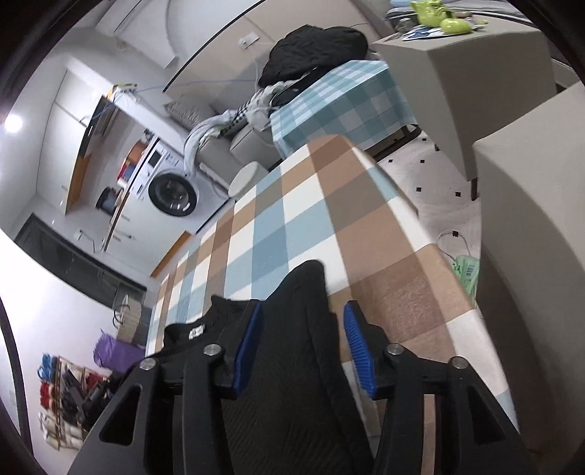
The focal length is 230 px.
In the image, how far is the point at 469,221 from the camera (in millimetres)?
564

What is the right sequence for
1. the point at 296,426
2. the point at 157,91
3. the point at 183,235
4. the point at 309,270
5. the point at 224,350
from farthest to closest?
the point at 183,235 > the point at 157,91 > the point at 309,270 > the point at 296,426 > the point at 224,350

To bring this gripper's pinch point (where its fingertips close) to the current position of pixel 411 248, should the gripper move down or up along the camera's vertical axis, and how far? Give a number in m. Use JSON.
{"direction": "up", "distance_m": 0.041}

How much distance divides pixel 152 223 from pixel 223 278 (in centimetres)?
244.9

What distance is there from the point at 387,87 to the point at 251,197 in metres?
0.756

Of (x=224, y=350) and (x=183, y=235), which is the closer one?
(x=224, y=350)

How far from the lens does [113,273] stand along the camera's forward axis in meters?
2.446

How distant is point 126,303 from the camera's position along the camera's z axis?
1320 mm

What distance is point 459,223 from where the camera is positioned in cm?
58.9

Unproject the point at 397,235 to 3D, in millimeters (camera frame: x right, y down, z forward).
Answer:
(89, -17, 196)

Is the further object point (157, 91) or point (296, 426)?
point (157, 91)

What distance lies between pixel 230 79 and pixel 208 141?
0.908m

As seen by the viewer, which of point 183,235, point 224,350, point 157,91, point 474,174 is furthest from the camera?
point 183,235

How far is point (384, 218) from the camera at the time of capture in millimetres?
216

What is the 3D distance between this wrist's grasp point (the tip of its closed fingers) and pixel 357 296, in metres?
0.082

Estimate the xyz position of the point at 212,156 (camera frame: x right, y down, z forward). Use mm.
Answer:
(-661, -728, 1473)

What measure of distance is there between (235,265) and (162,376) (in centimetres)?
30.6

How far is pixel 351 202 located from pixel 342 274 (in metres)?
0.091

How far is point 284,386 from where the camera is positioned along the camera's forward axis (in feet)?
0.568

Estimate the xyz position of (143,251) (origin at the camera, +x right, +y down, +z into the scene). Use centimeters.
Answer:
(-210.9, -3.7, 247.5)

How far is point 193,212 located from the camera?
2060mm

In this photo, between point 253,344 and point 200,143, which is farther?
point 200,143

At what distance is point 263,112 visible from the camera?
1240mm

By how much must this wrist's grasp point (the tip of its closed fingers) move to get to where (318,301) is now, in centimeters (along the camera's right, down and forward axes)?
(1.5, 0.9, 8.1)

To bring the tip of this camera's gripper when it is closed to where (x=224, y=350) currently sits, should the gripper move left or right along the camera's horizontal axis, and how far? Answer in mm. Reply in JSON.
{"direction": "left", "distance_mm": 30}

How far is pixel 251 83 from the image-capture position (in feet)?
5.307

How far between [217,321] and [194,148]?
154.8cm
